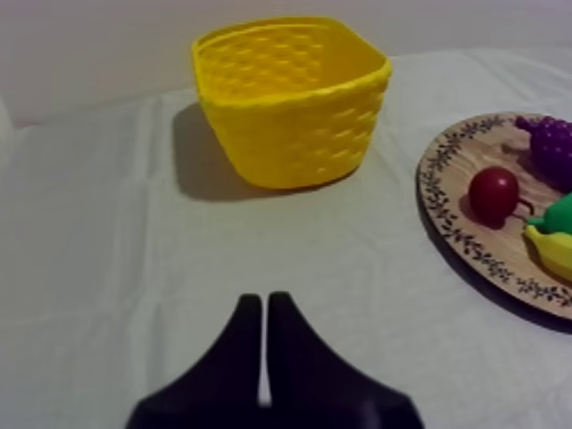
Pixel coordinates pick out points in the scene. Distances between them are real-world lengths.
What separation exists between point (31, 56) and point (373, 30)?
1.797ft

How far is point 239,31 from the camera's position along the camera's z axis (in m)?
0.53

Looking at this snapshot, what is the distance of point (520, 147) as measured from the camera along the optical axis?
0.47m

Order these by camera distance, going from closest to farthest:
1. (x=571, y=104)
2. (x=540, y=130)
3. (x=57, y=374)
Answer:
(x=57, y=374) → (x=540, y=130) → (x=571, y=104)

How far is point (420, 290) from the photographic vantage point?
34.5 cm

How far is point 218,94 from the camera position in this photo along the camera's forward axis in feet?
1.80

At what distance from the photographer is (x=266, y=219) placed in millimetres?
424

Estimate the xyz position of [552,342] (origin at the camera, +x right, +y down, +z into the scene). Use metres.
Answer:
(0.210, 0.099, 0.290)

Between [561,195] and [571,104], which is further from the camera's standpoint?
[571,104]

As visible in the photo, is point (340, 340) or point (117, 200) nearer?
point (340, 340)

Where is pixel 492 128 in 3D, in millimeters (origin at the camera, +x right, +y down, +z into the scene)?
(257, -106, 496)

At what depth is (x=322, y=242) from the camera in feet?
1.29

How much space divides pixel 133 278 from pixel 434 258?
0.27 meters

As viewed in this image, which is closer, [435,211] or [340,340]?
[340,340]

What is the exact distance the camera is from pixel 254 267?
0.38 m

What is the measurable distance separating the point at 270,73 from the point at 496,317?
0.42m

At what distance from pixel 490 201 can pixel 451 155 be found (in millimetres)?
105

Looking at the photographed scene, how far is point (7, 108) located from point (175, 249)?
464mm

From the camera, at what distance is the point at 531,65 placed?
0.66 meters

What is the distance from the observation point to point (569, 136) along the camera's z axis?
401 mm

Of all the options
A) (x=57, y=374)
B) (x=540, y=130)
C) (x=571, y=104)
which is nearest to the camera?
(x=57, y=374)

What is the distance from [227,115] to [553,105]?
486 mm

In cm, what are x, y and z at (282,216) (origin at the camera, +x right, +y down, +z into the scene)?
(-0.3, 0.2, 42.4)
